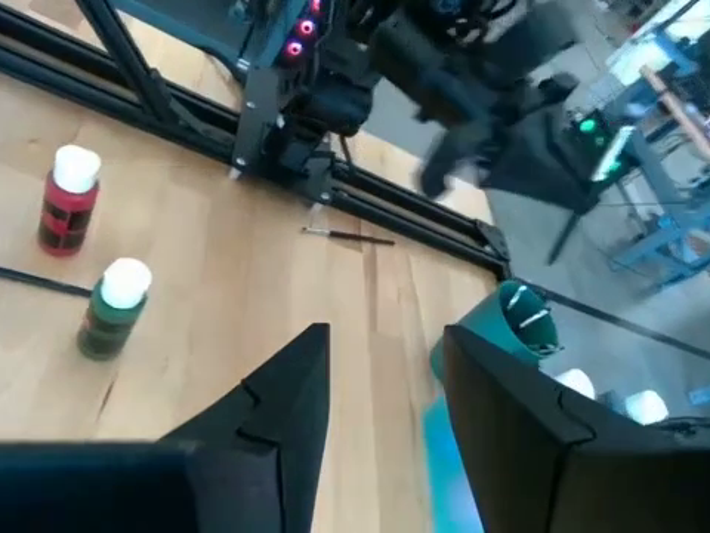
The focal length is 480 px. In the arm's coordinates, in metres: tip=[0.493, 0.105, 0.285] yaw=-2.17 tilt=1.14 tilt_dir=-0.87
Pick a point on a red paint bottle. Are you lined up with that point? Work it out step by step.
Red paint bottle: at (71, 193)
Going straight down, the gripper lands: below the image
Offset right in the image ≈ -0.114 m
Offset up in the image ≈ 0.198 m
Image right, in the arm's axes = (cos(yaw), sin(yaw)) = (cos(-2.17), sin(-2.17)) = (-0.564, -0.826)
Image up, in the arm's axes = (-sin(yaw), cos(yaw)) = (0.826, -0.564)
Move = offset right × image right + offset up × image up = -0.114 × (-0.564, -0.826) + 0.198 × (0.826, -0.564) = (0.228, -0.018) m
New position = tip + move = (0.493, 0.105) + (0.228, -0.018) = (0.721, 0.087) m
Length of the move = √(0.228² + (-0.018)²) = 0.229 m
Lined up (within 0.02 m)? 0.229 ≥ 0.02, so no
